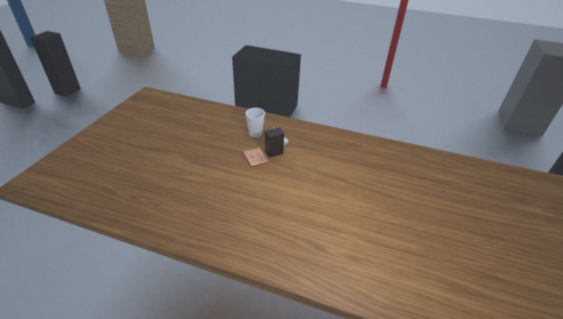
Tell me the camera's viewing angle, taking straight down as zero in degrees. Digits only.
51
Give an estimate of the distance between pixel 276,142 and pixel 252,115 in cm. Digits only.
18
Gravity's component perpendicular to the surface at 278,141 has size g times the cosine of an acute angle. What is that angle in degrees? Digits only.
90
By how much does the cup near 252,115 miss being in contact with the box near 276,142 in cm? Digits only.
8
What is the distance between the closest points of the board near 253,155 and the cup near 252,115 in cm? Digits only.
7
